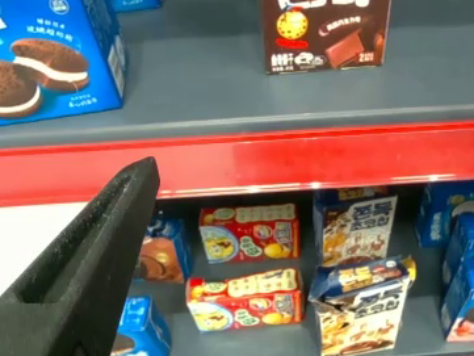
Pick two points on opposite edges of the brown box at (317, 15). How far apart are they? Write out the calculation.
Actual size ≈ 8.8 cm
Opposite edges: (261, 15), (389, 15)
Size in pixels = 389 - 261 = 128 px
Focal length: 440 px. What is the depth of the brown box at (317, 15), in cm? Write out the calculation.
Distance from the camera = focal length · actual size / size in pixels = 440 · 8.8 / 128 = 30.3 cm
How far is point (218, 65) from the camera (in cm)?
34.1
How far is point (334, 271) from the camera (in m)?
0.531
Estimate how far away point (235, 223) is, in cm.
65.6
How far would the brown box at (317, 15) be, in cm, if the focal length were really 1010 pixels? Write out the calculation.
Distance from the camera = focal length · actual size / size in pixels = 1010 · 8.8 / 128 = 69.4 cm
